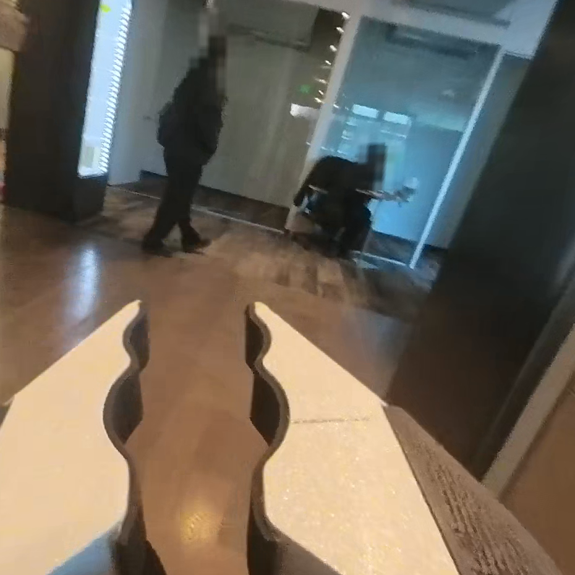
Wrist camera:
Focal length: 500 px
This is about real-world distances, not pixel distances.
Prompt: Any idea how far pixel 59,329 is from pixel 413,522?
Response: Approximately 104.4 inches.

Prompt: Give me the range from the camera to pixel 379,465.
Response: That's 3.3 inches.

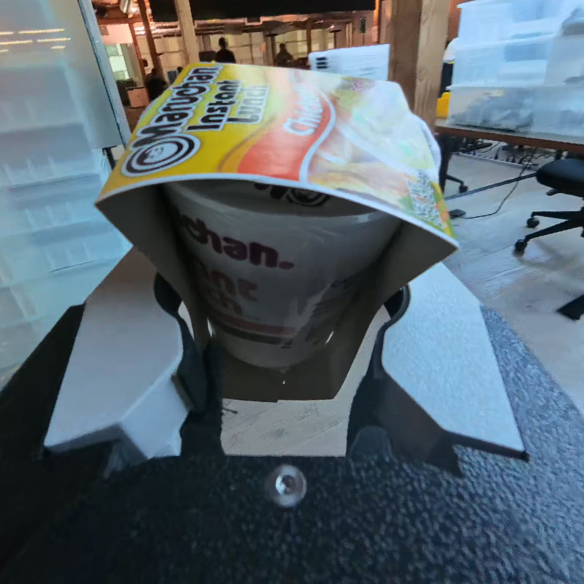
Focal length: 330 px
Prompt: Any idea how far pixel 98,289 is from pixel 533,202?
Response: Approximately 128.1 inches.

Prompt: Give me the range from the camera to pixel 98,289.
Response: That's 3.6 inches.

